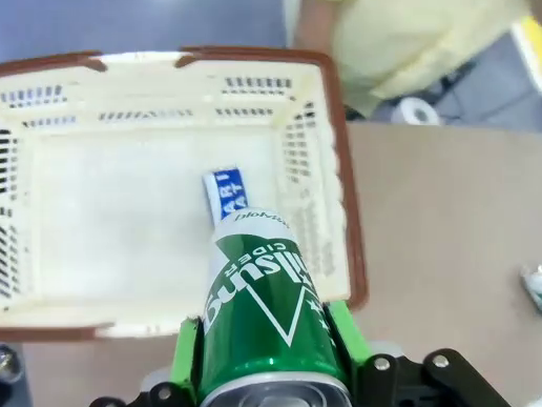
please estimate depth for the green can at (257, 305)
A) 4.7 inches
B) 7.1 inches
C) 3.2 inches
A)

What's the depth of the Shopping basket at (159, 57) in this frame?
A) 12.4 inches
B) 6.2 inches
A)

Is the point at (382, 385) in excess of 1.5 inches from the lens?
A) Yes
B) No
A)

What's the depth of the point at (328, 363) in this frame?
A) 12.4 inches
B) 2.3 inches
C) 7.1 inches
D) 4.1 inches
D)

